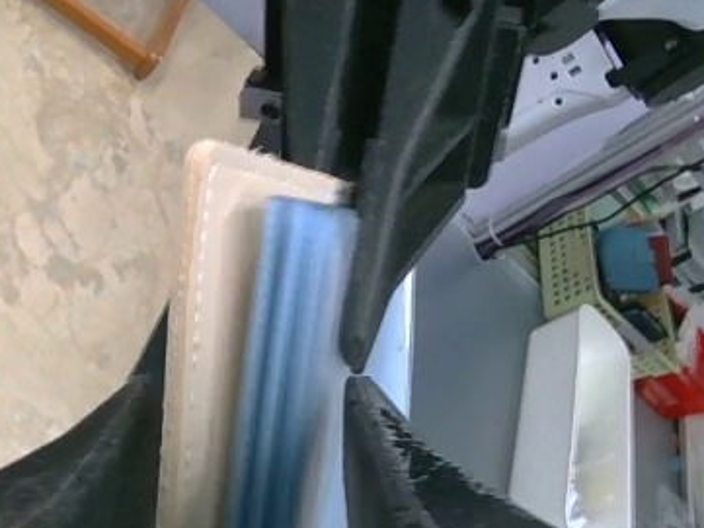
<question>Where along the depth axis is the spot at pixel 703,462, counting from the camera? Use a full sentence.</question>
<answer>The spot at pixel 703,462 sits 318.5 centimetres from the camera.</answer>
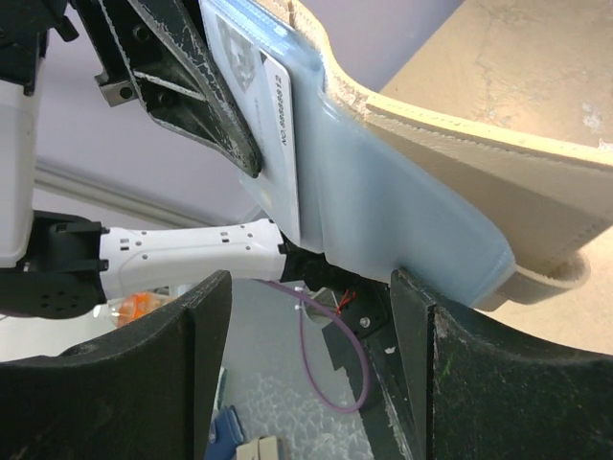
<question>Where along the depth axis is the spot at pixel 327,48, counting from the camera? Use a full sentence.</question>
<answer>The spot at pixel 327,48 sits 9.0 centimetres from the camera.</answer>
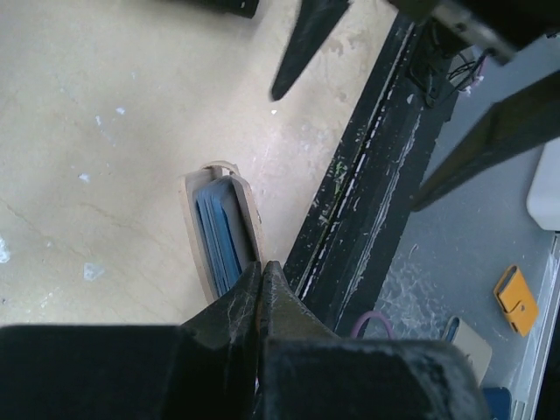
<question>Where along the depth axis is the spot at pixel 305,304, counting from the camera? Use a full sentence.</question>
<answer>The spot at pixel 305,304 sits 41.4 centimetres from the camera.</answer>
